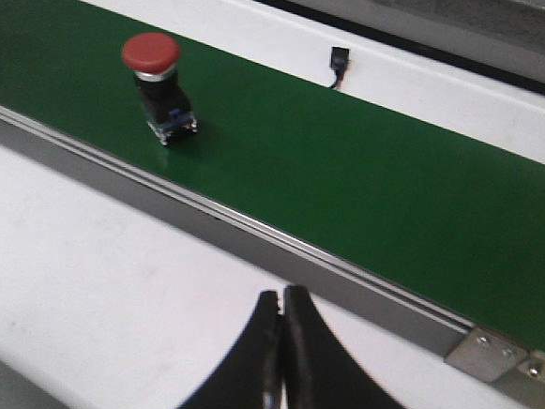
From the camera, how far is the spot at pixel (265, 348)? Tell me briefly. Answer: The camera sees the spot at pixel (265, 348) at a depth of 8.4cm.
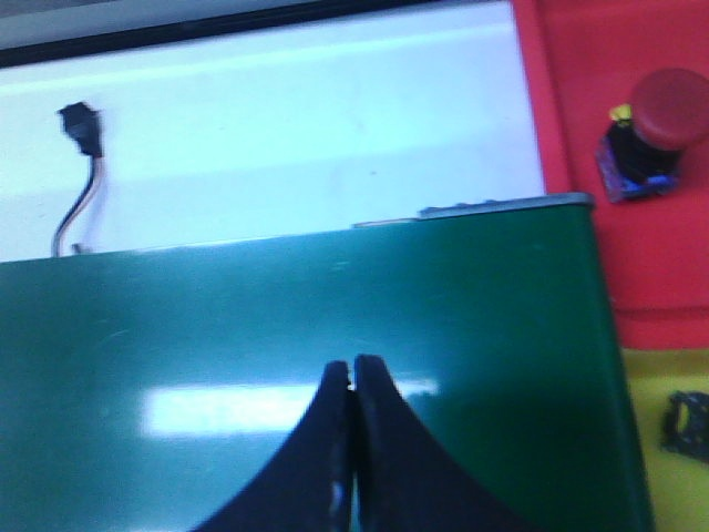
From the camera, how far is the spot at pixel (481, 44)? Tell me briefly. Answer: The camera sees the spot at pixel (481, 44) at a depth of 35.6cm.
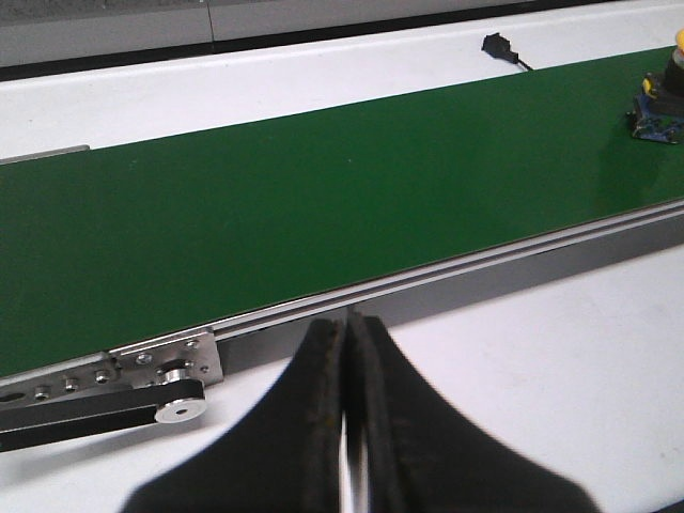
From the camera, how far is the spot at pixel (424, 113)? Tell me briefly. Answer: The camera sees the spot at pixel (424, 113) at a depth of 39.4cm.
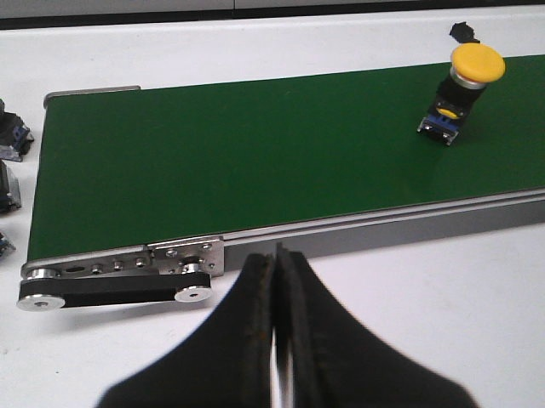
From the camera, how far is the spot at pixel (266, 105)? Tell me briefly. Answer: The camera sees the spot at pixel (266, 105) at a depth of 36.6cm.
